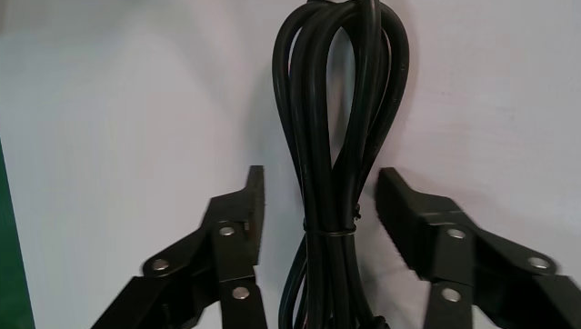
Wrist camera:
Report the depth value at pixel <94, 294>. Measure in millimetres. 299 millimeters
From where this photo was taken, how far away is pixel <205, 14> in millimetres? 202 millimeters
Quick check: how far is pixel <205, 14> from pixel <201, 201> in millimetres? 102 millimeters
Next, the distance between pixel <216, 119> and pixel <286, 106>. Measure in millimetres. 65 millimeters
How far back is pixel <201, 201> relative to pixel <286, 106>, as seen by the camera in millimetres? 70 millimeters
